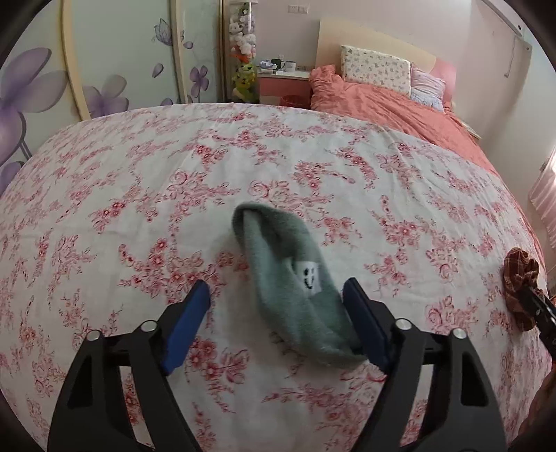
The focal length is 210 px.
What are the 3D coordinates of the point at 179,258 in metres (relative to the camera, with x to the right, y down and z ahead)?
(-0.065, 0.021, 0.133)

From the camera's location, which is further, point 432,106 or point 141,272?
point 432,106

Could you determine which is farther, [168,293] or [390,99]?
[390,99]

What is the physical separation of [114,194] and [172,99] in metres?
1.345

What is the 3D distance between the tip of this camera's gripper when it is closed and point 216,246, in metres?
0.048

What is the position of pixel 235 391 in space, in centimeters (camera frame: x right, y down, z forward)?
(-2.2, 8.6, 8.7)

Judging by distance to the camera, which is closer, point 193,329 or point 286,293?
point 193,329

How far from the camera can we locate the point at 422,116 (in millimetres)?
1152

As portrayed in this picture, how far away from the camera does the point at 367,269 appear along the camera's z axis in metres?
0.136

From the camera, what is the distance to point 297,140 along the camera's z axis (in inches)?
9.06

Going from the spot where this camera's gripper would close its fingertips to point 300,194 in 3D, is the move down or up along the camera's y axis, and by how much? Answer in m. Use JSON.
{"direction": "up", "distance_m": 0.062}

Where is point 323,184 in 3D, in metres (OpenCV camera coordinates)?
(0.041, -0.038, 0.185)

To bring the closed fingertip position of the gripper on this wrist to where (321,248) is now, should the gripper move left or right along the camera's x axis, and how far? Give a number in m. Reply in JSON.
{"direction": "right", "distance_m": 0.031}

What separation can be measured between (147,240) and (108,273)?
0.042m

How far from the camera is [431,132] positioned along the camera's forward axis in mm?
1001

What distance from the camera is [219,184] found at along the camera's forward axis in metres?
0.178

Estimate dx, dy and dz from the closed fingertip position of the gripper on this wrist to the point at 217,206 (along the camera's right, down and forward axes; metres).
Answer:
(-0.046, -0.051, 0.032)

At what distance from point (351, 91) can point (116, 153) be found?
1.479 metres

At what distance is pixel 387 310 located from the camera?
0.267 ft

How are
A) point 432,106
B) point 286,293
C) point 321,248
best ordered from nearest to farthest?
1. point 286,293
2. point 321,248
3. point 432,106

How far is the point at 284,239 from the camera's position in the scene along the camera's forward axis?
0.120 m

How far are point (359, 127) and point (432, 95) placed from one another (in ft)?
6.775

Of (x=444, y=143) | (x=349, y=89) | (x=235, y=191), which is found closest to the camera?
(x=235, y=191)

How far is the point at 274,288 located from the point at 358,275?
0.202 ft

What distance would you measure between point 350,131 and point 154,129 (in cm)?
27.6

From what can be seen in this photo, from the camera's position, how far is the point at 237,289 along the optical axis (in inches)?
4.87

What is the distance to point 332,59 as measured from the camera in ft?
4.736
